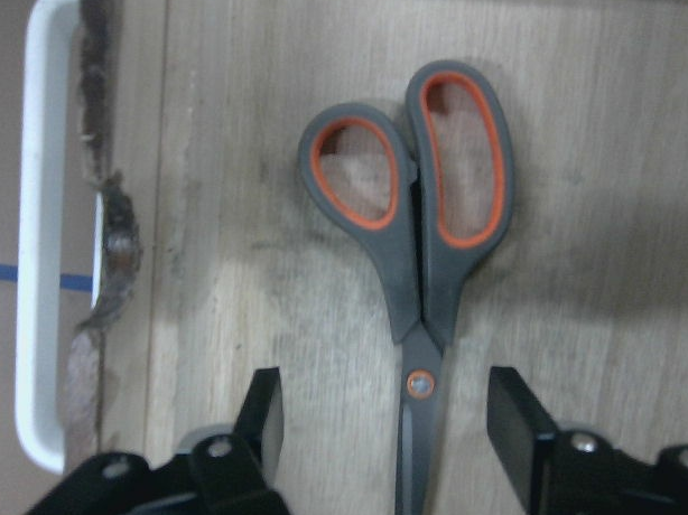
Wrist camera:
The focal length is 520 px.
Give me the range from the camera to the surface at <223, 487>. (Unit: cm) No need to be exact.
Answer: Somewhere near 9 cm.
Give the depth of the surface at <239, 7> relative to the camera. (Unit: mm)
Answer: The surface at <239, 7> sits about 192 mm away.
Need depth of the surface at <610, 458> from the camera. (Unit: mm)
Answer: Roughly 99 mm from the viewpoint.
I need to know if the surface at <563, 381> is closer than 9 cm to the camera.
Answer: no
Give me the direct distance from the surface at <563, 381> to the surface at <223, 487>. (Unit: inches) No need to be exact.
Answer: 6 in or so.
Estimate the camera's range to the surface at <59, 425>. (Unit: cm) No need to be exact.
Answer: Its depth is about 19 cm.
